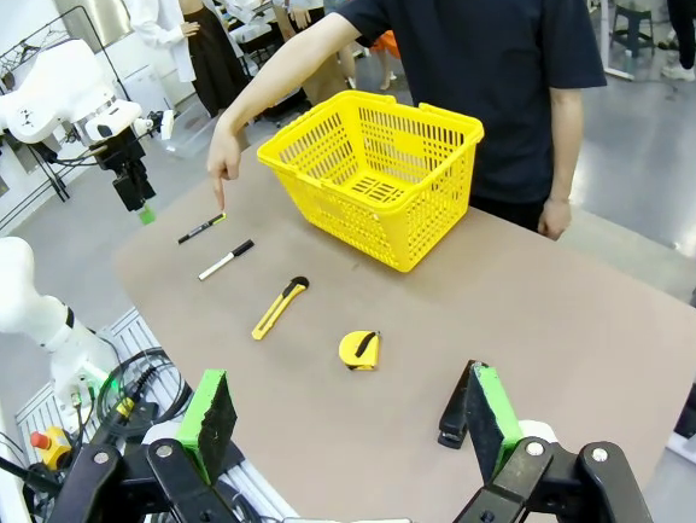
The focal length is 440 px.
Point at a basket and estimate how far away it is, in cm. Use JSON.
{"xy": [375, 169], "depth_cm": 95.4}
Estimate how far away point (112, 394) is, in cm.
86.9
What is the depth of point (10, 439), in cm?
79.6
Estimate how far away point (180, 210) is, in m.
1.090
